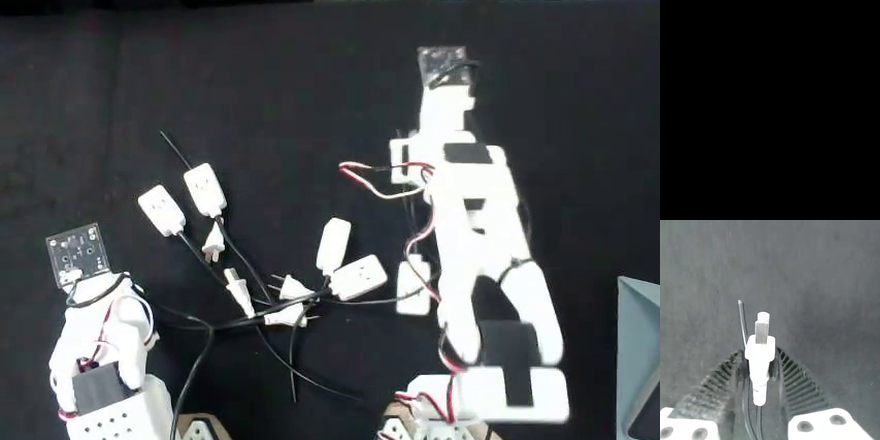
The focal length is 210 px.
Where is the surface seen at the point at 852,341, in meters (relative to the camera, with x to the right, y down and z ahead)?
(0.071, 0.010, 0.179)

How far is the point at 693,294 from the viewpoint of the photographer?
183 millimetres

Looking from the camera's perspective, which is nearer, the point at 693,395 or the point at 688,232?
the point at 693,395

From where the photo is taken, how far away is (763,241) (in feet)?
0.597

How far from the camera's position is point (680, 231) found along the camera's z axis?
0.184 m

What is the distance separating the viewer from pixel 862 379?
0.178m

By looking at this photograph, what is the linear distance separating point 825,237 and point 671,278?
0.140 metres

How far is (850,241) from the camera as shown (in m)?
0.180

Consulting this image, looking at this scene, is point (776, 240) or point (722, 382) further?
point (776, 240)

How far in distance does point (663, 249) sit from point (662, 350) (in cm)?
9.0

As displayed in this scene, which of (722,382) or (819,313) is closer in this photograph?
(722,382)

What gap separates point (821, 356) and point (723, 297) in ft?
0.328

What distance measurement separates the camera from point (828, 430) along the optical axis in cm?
7.4

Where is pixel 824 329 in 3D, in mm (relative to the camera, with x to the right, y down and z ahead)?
(47, -1, 180)

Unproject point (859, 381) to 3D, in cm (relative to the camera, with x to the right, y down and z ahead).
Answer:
(7.7, 4.4, 17.8)

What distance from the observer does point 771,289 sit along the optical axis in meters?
0.181

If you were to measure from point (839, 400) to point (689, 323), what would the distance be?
0.146 metres

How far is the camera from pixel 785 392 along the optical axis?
0.095 metres

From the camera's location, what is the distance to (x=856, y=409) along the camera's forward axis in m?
0.178

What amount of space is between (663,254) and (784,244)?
0.107 meters

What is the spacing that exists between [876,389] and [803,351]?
69 mm
